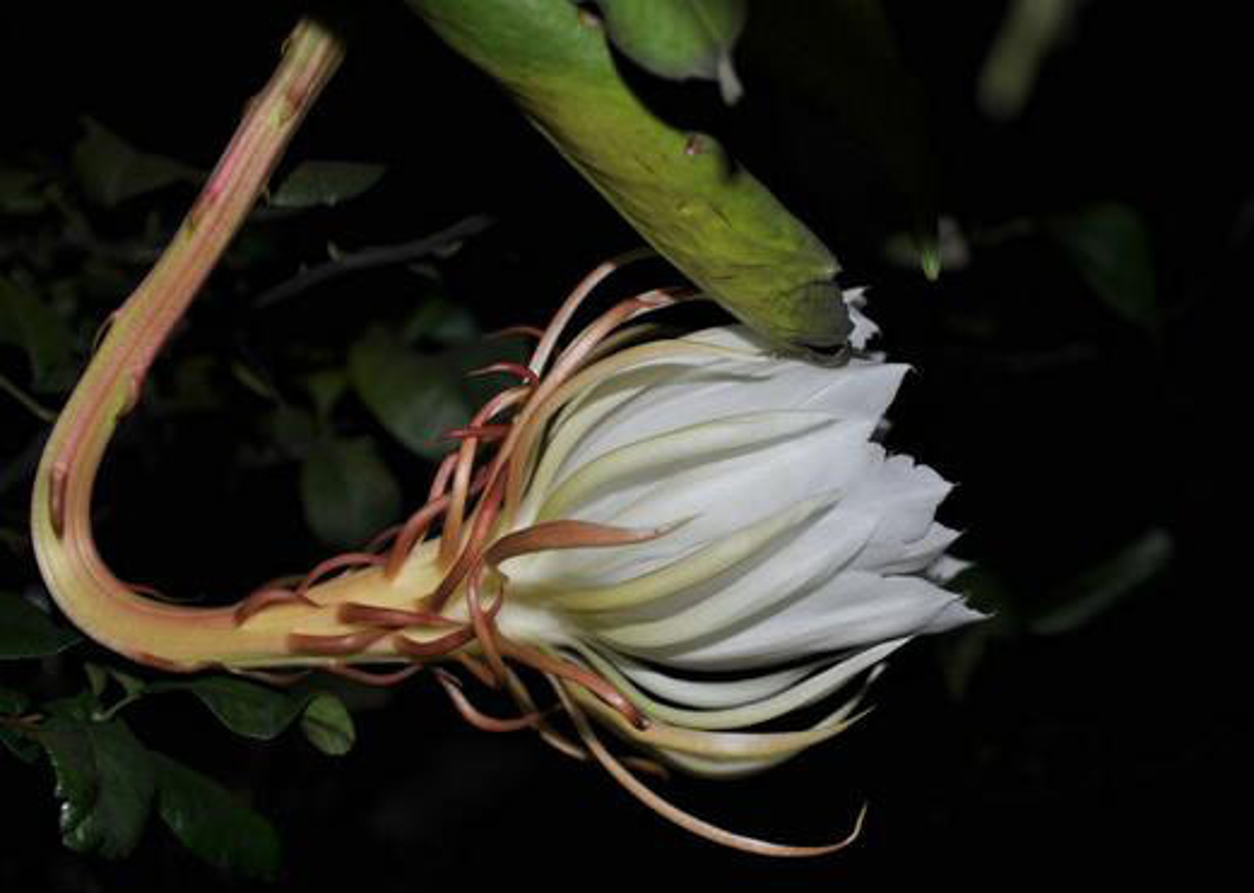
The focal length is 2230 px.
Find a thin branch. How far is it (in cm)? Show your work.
Pixel: (374, 258)
Edge pixels: (258, 297), (492, 222)
Size in pixels = sqrt((492 - 258)**2 + (297 - 222)**2) = 246 px
True size ~ 6.1 cm
Depth = focal length * true size / size in pixels = 2230 * 6.1 / 246 = 55.3 cm
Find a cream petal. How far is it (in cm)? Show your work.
Pixel: (713, 506)
Edge pixels: (521, 578), (872, 444)
Size in pixels = sqrt((872 - 521)**2 + (578 - 444)**2) = 376 px
True size ~ 7.8 cm
Depth = focal length * true size / size in pixels = 2230 * 7.8 / 376 = 46.3 cm
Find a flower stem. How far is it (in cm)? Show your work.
Pixel: (138, 357)
Edge pixels: (71, 617), (302, 20)
Size in pixels = sqrt((302 - 71)**2 + (617 - 20)**2) = 640 px
True size ~ 13.0 cm
Depth = focal length * true size / size in pixels = 2230 * 13.0 / 640 = 45.3 cm
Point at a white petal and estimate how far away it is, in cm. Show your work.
Pixel: (824, 624)
Edge pixels: (641, 655), (956, 595)
Size in pixels = sqrt((956 - 641)**2 + (655 - 595)**2) = 321 px
True size ~ 6.8 cm
Depth = focal length * true size / size in pixels = 2230 * 6.8 / 321 = 47.2 cm
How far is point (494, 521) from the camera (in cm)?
48.1
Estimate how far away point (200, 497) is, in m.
0.683
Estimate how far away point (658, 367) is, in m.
0.485
